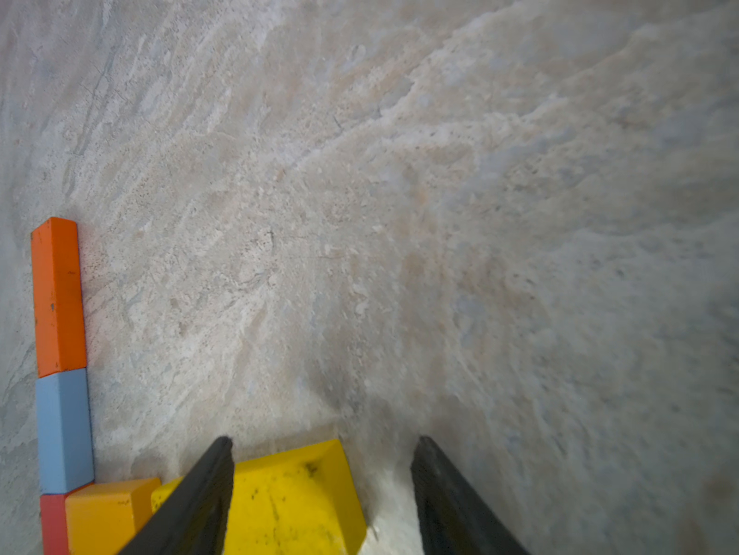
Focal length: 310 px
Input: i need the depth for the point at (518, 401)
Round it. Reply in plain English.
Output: Around 0.09 meters.
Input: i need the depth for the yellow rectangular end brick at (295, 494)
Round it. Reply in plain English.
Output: Around 0.10 meters.
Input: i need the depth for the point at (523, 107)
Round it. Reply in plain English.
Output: Around 0.10 meters.
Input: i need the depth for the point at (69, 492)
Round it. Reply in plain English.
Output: Around 0.14 meters.
